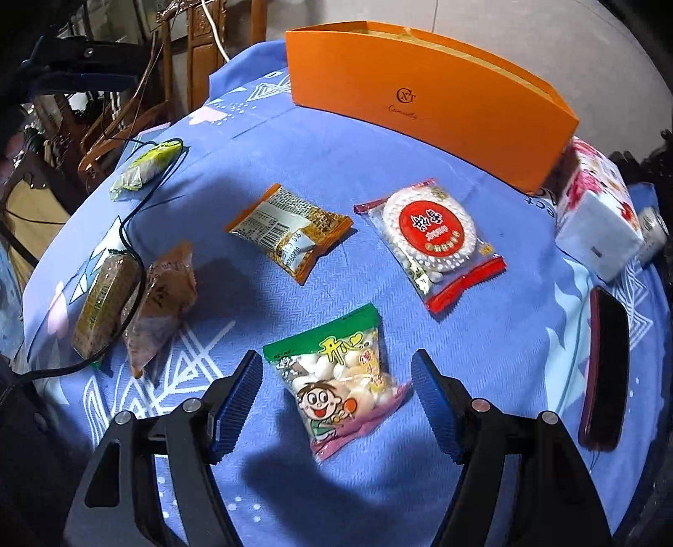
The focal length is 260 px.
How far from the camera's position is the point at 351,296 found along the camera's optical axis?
0.561ft

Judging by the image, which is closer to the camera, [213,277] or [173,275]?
[173,275]

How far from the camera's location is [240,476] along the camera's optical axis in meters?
0.114

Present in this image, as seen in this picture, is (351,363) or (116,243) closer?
(351,363)

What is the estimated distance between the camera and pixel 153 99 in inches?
23.73

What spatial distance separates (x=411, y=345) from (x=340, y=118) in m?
0.281

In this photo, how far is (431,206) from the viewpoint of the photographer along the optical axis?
18.5 cm

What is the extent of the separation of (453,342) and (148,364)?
0.212 m

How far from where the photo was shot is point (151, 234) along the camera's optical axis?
197mm

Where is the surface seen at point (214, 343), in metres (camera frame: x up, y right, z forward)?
(-0.038, -0.081, 0.155)

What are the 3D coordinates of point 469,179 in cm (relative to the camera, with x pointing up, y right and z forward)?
(11.1, 13.7, 22.9)

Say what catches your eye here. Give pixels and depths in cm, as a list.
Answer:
- red-edged wrapper (433, 236): 17.3 cm
- blue patterned tablecloth (484, 358): 14.8 cm

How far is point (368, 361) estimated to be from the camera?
0.133 m

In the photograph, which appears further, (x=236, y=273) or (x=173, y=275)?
(x=236, y=273)

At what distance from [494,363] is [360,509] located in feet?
0.411

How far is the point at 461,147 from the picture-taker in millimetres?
233

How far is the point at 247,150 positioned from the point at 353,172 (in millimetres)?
125

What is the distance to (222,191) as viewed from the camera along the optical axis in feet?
0.715
